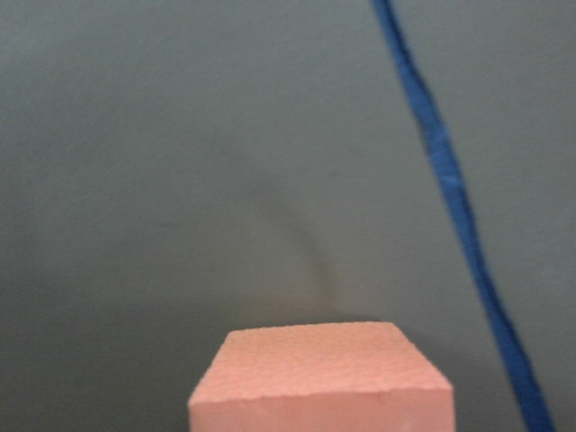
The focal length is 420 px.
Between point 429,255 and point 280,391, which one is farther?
point 429,255

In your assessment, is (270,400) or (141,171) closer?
(270,400)

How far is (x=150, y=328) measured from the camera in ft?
0.525

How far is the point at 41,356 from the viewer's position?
6.32 inches

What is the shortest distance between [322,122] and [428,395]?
0.102 m

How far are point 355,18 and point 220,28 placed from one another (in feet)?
0.169

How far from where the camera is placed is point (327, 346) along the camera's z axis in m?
0.127

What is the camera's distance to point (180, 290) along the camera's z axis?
0.160m

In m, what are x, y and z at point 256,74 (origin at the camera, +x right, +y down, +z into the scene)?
(-0.012, -0.055, 0.159)

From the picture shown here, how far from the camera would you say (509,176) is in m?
0.158

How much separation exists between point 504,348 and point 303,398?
0.103 meters

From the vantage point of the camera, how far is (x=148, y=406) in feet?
0.527

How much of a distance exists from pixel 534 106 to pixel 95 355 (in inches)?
7.55

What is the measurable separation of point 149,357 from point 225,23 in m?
0.131

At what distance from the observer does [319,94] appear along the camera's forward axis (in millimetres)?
159

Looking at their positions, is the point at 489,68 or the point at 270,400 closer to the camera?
the point at 270,400

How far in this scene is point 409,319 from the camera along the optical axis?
159 mm

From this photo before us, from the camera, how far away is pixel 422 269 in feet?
0.521

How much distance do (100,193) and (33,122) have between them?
0.037 meters

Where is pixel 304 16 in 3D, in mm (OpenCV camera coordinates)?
(6, -76, 159)

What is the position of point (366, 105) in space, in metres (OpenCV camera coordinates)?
(0.030, -0.043, 0.159)
